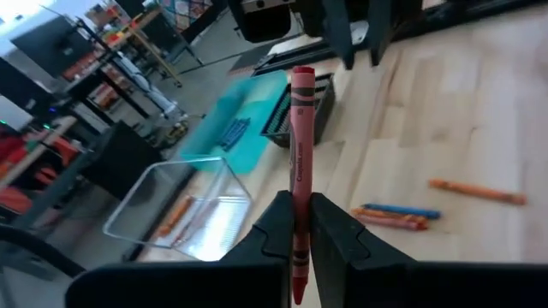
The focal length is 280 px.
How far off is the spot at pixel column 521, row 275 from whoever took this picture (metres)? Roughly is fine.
0.04 m
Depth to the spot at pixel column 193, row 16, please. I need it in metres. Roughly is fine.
5.36 m
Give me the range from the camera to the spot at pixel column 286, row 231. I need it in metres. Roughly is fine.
0.07 m
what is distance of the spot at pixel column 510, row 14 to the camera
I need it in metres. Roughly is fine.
0.46 m
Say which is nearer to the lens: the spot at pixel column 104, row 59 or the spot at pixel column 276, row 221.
the spot at pixel column 276, row 221
